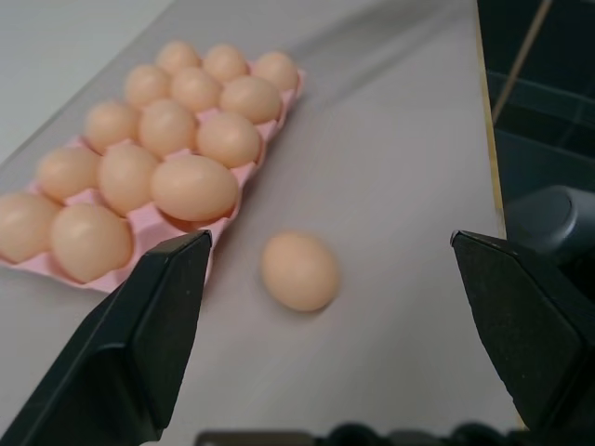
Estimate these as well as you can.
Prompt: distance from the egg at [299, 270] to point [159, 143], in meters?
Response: Best guess: 0.130m.

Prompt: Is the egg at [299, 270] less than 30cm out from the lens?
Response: yes

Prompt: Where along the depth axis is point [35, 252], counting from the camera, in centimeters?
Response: The camera is 19.7cm from point [35, 252].

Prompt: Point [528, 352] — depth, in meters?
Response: Around 0.071m.

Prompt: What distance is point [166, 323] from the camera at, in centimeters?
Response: Somewhere near 7.0cm.

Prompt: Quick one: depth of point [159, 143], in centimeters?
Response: About 23.6cm.

